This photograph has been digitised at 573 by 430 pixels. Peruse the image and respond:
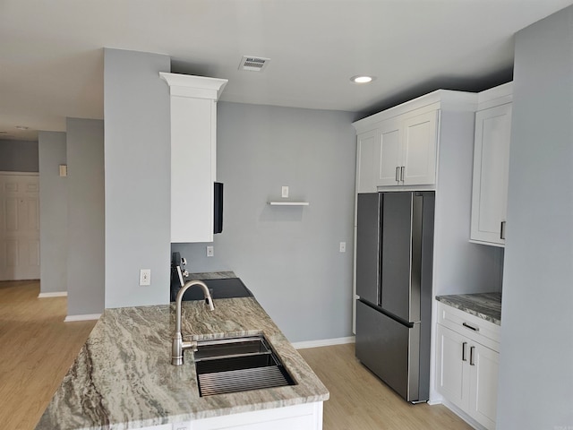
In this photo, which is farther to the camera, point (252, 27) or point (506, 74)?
point (506, 74)

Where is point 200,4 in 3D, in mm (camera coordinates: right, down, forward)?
(-407, -993, 1868)

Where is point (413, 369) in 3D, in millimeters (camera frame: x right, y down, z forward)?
(965, 1176, 3021)

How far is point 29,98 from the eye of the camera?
3830 millimetres

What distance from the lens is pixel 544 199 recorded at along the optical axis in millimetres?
1955

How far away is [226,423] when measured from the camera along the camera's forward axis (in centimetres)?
144

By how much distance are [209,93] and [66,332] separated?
349 cm

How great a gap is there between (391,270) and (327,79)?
1597 millimetres

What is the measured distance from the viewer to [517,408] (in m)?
2.07

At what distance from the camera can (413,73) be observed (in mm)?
2863

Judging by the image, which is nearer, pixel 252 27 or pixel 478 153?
pixel 252 27

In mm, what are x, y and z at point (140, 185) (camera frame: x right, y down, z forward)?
(-922, -183, 2500)

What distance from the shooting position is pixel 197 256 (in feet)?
12.4

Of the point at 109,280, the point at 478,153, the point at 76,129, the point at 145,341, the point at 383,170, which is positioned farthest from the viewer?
the point at 76,129

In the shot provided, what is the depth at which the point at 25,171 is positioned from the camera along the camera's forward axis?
23.2 feet

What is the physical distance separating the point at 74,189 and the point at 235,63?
3.24m

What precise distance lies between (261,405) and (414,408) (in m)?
2.05

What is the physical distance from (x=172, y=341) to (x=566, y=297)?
185 centimetres

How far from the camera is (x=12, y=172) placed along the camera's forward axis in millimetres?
6980

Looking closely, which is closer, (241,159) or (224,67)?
(224,67)

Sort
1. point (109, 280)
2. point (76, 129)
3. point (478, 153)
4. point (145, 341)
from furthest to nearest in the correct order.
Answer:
point (76, 129), point (478, 153), point (109, 280), point (145, 341)

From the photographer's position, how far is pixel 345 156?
4203 millimetres

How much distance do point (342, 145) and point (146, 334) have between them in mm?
2847
